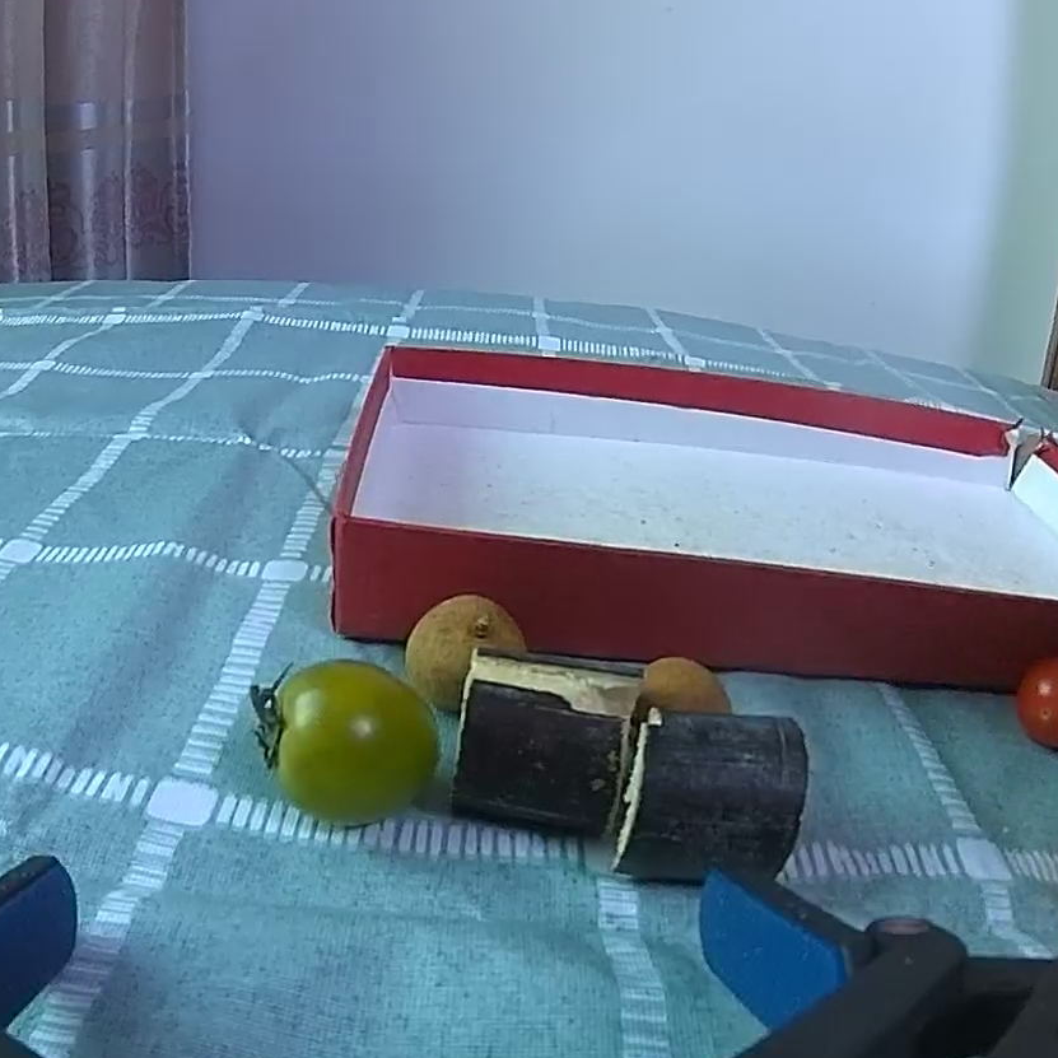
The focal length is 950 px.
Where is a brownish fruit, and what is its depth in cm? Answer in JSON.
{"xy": [476, 616], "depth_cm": 21.9}
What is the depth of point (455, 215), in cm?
118.8
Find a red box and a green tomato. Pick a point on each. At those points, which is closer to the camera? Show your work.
Red box: pixel (731, 523), depth ≈ 32.7 cm
Green tomato: pixel (349, 742), depth ≈ 17.8 cm
Depths: 17.8 < 32.7
Closer to the camera: green tomato
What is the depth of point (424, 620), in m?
0.225
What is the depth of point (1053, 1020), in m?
0.066
